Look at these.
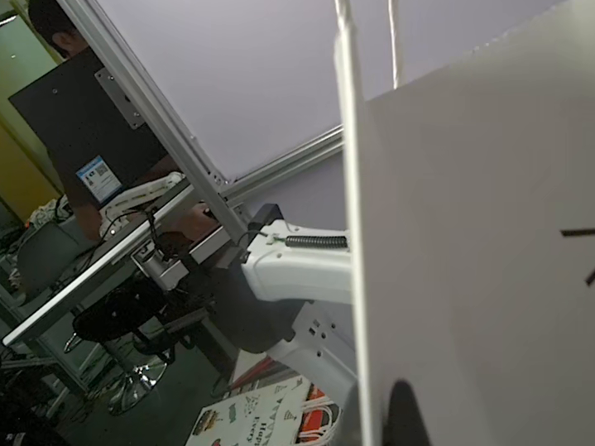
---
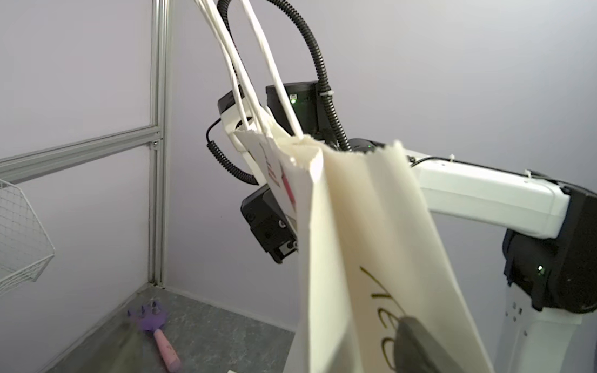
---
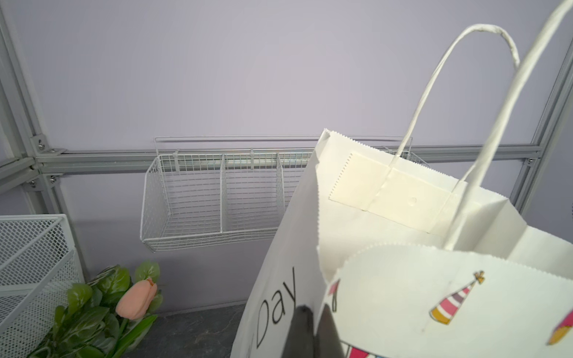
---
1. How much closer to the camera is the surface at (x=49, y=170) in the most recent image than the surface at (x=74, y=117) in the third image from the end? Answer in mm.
497
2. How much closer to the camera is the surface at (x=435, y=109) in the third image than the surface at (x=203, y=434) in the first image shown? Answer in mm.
607
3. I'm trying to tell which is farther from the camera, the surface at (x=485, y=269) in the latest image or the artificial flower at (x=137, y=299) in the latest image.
artificial flower at (x=137, y=299) in the latest image
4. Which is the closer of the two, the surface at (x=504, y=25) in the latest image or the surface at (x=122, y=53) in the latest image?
surface at (x=122, y=53) in the latest image
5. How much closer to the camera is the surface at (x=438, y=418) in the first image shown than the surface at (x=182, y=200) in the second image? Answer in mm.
846
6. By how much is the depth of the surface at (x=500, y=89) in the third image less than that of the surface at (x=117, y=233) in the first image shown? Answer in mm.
476
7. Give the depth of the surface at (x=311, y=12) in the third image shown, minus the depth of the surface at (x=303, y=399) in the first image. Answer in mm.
-614
